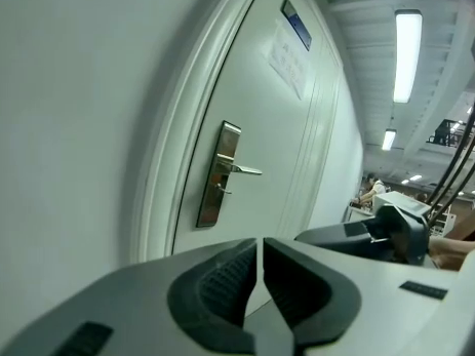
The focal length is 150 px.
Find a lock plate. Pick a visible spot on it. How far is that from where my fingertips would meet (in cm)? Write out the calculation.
Where the fingertips would meet: at (269, 235), depth ≈ 11.0 cm
Lock plate: at (223, 172), depth ≈ 45.4 cm
Forward = object depth - fingertip depth = 45.4 - 11.0 = 34.4 cm
Right of the fingertips ≈ -11.4 cm
Down from the fingertips ≈ -2.8 cm
Total distance = √(forward² + right² + down²) = √(34.4² + (-11.4)² + (-2.8)²) = 36.3 cm
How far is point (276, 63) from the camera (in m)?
0.55
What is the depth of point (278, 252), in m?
0.09
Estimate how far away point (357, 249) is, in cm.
11.9
